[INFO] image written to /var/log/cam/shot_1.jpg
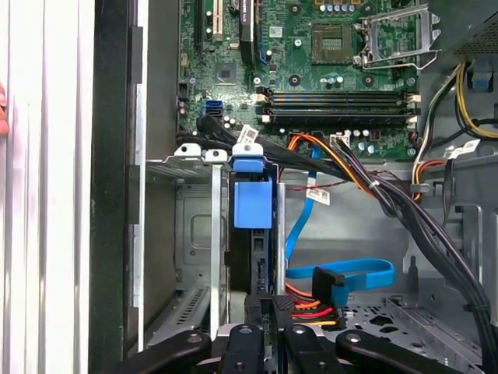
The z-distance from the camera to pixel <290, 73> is 0.319 metres.
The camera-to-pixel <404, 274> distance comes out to 0.325 metres.
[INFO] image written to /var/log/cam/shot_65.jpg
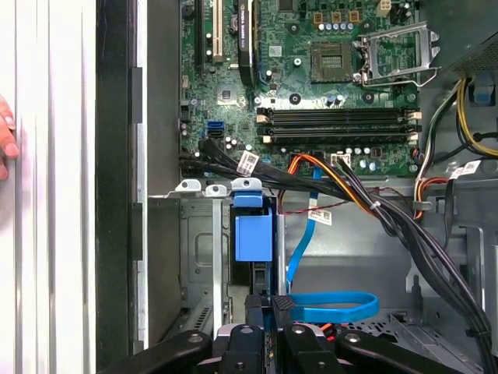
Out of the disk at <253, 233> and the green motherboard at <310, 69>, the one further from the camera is the green motherboard.
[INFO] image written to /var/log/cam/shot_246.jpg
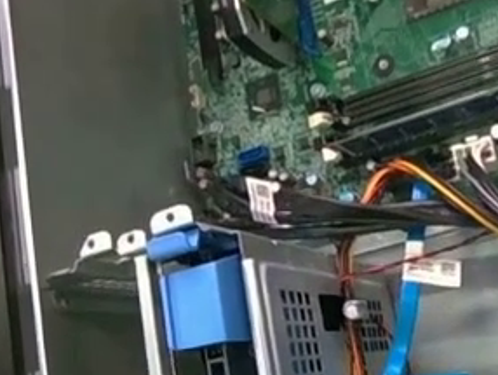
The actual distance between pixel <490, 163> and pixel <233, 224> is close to 0.121 metres.
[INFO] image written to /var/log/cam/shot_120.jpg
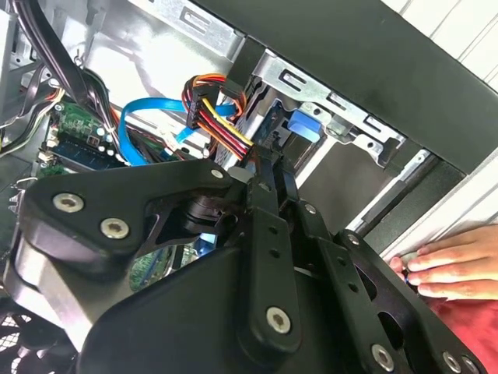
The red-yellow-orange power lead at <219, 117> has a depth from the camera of 0.161 metres.
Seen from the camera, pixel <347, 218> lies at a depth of 0.195 metres.
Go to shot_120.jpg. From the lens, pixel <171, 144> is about 0.265 metres away.
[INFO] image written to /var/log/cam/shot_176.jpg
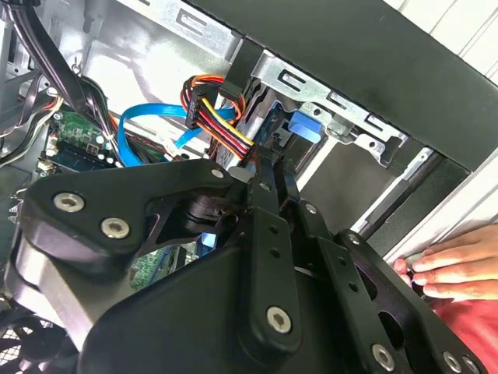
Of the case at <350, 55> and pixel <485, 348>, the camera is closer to the case at <350, 55>.
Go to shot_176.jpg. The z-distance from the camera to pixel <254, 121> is 0.168 metres.
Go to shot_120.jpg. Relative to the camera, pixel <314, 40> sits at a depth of 0.123 metres.
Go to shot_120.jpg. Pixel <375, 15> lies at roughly 0.119 metres from the camera.
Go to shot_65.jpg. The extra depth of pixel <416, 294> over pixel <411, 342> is 0.057 metres.
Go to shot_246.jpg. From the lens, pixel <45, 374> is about 0.247 metres away.
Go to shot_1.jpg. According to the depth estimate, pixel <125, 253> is 0.162 metres from the camera.
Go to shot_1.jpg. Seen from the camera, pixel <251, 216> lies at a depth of 0.175 metres.
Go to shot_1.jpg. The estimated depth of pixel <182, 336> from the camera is 0.103 metres.
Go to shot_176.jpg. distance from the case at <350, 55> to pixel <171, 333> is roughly 0.119 metres
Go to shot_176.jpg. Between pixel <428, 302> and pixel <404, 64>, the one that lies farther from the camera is pixel <428, 302>.
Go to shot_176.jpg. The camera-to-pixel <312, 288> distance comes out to 0.090 metres.
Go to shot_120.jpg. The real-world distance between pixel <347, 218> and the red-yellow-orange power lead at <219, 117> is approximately 0.102 metres.
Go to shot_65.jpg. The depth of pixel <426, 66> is 0.291 metres.
